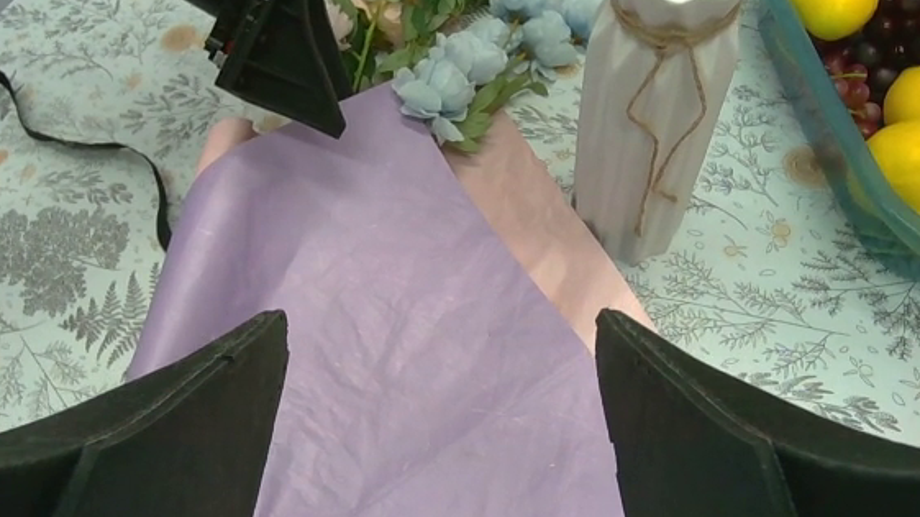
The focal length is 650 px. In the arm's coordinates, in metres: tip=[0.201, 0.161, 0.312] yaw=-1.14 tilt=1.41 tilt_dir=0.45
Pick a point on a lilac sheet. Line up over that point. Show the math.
Lilac sheet: pixel (441, 457)
Where the gripper would land: (505, 513)
Offset right in the picture ≈ -0.041 m
Offset up in the picture ≈ 0.035 m
Picture right, in the arm's axes = (cos(yaw), sin(yaw)) = (cos(-1.14), sin(-1.14)) = (0.418, -0.909)
Picture up, in the arm's axes = (-sin(yaw), cos(yaw)) = (0.909, 0.418)
Move = offset right × picture right + offset up × picture up = -0.041 × (0.418, -0.909) + 0.035 × (0.909, 0.418) = (0.015, 0.052) m
Target = tip + move = (0.201, 0.161) + (0.015, 0.052) = (0.216, 0.213) m
Length of the move = √(0.015² + 0.052²) = 0.054 m
Lined up to begin with (within 0.02 m)? 0.054 ≥ 0.02, so no
